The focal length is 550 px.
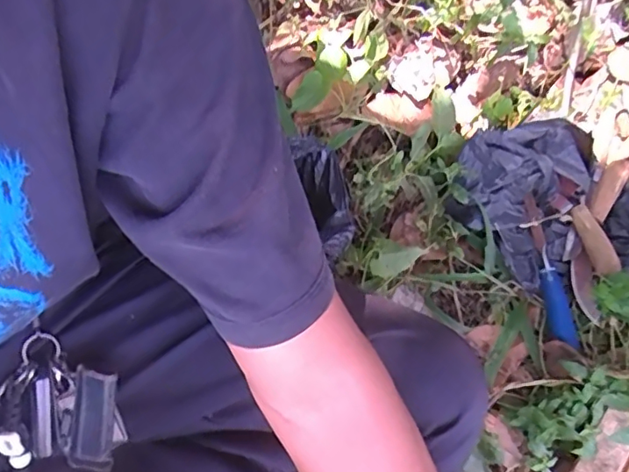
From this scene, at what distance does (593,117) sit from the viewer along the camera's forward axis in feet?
2.201

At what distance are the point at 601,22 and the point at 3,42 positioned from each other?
70.7 centimetres

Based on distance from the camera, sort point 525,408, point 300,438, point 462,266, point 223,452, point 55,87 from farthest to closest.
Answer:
point 462,266
point 525,408
point 223,452
point 300,438
point 55,87

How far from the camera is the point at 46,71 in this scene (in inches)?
8.82

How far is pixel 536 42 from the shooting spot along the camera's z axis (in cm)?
65.3

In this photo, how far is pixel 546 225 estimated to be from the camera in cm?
61.0

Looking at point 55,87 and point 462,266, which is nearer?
point 55,87

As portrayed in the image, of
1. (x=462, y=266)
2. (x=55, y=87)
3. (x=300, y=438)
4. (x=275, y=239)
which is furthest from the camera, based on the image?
(x=462, y=266)

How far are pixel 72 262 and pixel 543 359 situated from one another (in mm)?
478

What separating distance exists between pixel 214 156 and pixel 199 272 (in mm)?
61

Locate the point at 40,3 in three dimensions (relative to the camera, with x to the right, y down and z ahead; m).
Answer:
(-0.098, -0.084, 0.208)

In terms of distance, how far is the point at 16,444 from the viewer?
1.376 ft

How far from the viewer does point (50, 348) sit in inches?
16.81

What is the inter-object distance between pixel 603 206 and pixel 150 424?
532 millimetres

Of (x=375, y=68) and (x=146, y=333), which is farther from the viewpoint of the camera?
(x=375, y=68)

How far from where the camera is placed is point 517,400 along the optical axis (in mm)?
573

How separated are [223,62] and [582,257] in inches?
19.54

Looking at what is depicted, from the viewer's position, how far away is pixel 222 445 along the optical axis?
1.353ft

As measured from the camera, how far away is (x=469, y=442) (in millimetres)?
387

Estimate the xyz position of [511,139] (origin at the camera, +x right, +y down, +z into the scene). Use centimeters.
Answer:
(20.7, -10.1, 57.0)

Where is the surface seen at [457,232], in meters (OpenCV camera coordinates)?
(0.157, -0.003, 0.600)

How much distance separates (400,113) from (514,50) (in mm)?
165

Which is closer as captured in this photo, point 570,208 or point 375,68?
point 570,208
